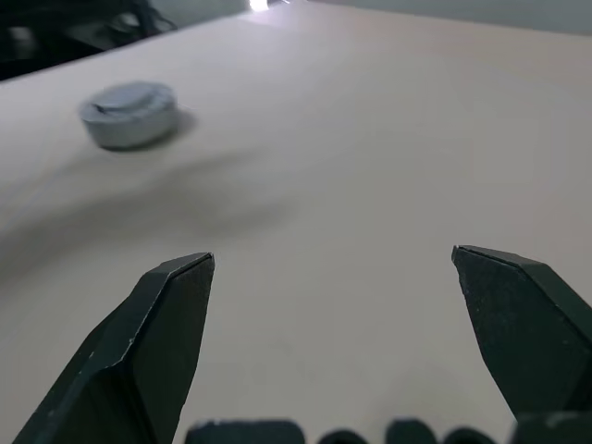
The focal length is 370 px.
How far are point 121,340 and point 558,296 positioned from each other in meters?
0.080

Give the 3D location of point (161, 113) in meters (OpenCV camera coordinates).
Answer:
(-0.132, -0.109, 0.368)

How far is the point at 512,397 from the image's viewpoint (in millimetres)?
76

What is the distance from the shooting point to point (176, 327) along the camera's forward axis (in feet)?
0.243

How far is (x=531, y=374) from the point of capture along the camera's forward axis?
0.232 feet

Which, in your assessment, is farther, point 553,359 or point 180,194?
point 180,194

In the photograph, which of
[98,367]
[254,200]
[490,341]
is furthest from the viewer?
[254,200]

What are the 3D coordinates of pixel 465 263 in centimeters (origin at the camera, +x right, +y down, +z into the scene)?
(4.6, 1.1, 9.6)

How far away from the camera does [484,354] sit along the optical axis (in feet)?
0.286

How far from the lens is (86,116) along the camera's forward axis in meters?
0.367

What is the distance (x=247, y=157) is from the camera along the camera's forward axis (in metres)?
0.323

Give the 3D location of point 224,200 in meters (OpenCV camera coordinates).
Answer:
(-0.051, -0.016, 0.277)

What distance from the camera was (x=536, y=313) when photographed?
0.070 metres

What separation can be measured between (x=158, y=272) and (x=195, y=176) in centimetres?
24.1

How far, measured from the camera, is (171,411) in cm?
7.0

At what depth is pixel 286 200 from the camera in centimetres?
26.9

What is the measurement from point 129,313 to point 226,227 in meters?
0.187

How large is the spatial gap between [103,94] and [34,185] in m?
0.128

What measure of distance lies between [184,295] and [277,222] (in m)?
0.172

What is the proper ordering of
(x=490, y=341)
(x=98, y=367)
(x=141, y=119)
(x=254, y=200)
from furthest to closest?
(x=141, y=119) > (x=254, y=200) > (x=490, y=341) > (x=98, y=367)

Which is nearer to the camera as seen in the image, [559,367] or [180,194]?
[559,367]

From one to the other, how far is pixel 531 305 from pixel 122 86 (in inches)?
17.50

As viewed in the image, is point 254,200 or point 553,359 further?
point 254,200
